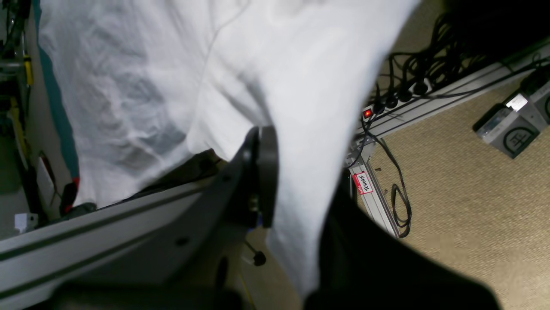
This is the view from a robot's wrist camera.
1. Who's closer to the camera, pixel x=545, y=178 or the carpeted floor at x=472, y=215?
Pixel x=545, y=178.
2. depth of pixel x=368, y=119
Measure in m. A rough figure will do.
0.79 m.
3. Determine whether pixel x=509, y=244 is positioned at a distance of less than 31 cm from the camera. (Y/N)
N.
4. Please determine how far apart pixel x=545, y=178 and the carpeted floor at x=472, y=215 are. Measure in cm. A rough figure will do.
19 cm.
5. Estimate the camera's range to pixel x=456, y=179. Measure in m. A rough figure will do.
0.70 m.
